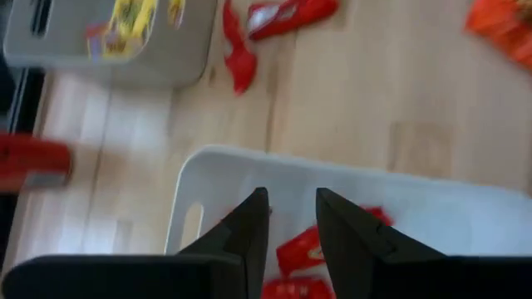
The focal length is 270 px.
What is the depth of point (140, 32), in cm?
27.7
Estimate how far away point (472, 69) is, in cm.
19.8
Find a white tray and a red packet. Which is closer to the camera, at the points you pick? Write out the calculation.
White tray: at (468, 219), depth ≈ 18.7 cm
Red packet: at (274, 17), depth ≈ 24.1 cm
Comparison: 18.7 < 24.1
Closer to the camera: white tray
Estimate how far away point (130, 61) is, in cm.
21.0
